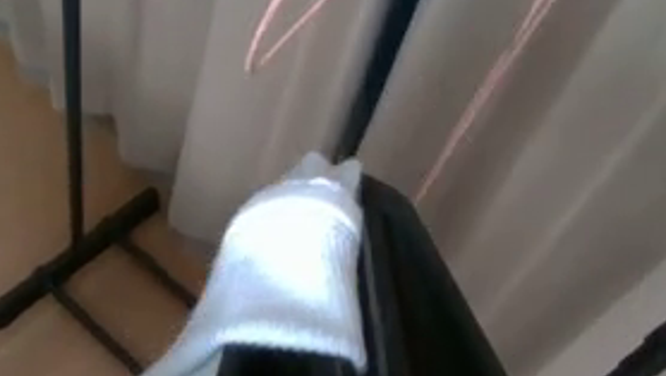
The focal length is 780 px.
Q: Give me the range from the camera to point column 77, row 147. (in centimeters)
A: ~117.1 cm
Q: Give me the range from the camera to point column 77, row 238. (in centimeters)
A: ~135.9 cm
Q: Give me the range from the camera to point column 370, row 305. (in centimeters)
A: ~10.5 cm
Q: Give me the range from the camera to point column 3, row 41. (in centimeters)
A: ~170.4 cm
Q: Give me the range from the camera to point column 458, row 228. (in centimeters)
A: ~101.5 cm
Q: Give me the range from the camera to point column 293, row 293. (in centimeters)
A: ~9.9 cm
